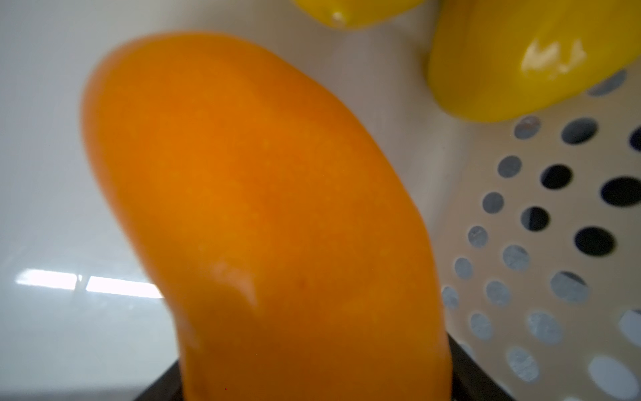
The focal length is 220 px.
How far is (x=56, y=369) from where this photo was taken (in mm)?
87

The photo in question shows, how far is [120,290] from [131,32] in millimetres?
85

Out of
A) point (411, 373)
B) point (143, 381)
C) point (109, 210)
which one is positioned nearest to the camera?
point (411, 373)

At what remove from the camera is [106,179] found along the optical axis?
0.07 m

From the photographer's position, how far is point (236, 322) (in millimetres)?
62

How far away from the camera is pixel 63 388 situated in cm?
9.0

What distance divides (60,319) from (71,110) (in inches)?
2.82

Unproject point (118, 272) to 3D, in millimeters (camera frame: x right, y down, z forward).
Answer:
(-77, 27, 85)

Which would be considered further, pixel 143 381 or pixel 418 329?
pixel 143 381

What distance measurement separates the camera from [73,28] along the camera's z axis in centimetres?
6.2

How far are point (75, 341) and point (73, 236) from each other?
41mm

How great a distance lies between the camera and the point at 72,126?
0.07m

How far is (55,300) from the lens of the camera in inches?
3.19

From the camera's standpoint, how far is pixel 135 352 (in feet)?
0.31

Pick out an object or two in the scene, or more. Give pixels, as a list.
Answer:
- orange mango (260, 190)

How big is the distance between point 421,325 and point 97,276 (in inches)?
4.44

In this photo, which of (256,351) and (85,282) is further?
(85,282)

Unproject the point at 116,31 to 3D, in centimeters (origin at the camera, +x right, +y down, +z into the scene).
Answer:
(-6.1, -4.5, 6.6)
